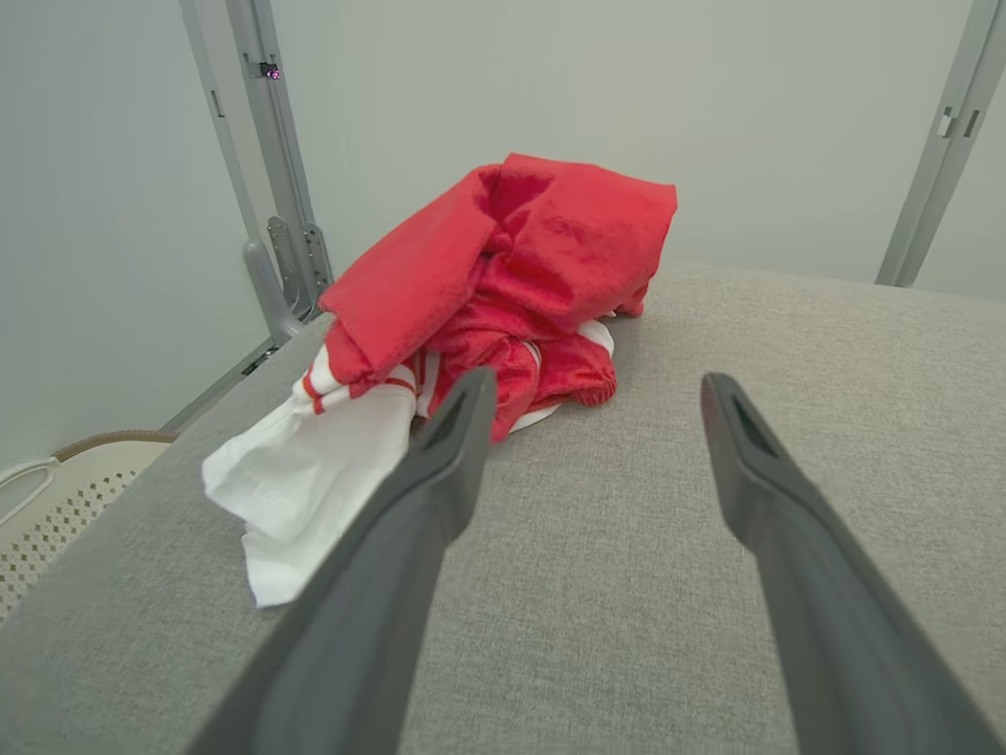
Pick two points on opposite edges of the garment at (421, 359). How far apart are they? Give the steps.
Real span ≈ 24.8 cm
Edge pixels: (208, 495), (675, 199)
Apparent span = √((675 - 208)² + (495 - 199)²) = 553 px
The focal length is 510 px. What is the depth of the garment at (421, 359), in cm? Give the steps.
Depth = focal length × real span / apparent span = 510 × 24.8 / 553 = 22.9 cm
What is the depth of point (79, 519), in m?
0.54
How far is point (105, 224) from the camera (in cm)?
54.1
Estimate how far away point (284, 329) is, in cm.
82.2
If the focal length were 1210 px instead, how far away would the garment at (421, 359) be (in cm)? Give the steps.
Depth = focal length × real span / apparent span = 1210 × 24.8 / 553 = 54.3 cm
